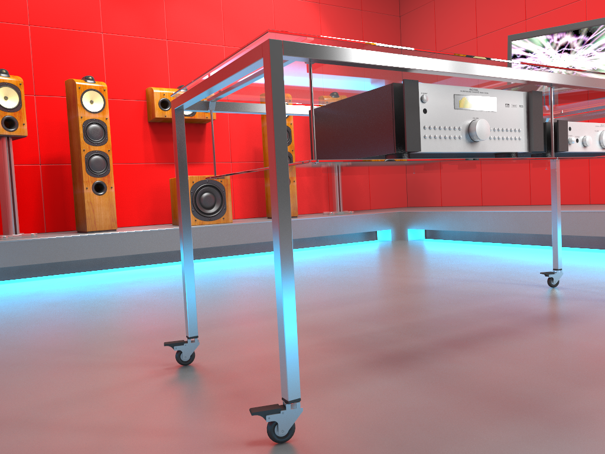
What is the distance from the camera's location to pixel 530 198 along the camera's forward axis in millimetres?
4317

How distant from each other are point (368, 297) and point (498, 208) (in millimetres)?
2270

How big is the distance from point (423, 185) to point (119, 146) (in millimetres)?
2976

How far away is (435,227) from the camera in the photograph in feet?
13.7

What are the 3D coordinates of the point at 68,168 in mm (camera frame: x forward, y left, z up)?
(3923, 1754, 440)

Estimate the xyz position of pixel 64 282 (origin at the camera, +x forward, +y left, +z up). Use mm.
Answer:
(3002, 1363, -317)

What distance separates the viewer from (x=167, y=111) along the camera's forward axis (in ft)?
13.3

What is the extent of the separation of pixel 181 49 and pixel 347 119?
3.54 m

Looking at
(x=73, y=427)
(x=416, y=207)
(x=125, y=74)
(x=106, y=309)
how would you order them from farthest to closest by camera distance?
(x=416, y=207), (x=125, y=74), (x=106, y=309), (x=73, y=427)

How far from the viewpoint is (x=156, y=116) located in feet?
13.2

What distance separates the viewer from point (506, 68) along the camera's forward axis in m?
1.14

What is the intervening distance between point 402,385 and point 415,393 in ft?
0.17

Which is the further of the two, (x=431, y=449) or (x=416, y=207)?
(x=416, y=207)

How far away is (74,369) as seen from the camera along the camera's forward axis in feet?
4.46

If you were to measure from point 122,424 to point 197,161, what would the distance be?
11.8 ft

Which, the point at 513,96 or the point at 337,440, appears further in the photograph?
the point at 513,96

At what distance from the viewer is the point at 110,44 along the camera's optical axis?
405 cm

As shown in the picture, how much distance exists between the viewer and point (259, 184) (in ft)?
15.5

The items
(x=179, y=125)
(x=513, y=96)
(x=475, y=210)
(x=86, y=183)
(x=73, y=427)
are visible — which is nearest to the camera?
(x=73, y=427)

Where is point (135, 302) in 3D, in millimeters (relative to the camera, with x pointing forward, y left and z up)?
(2265, 724, -326)

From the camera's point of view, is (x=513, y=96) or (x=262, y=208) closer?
(x=513, y=96)

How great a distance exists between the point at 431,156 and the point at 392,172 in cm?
30

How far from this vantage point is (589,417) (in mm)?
932
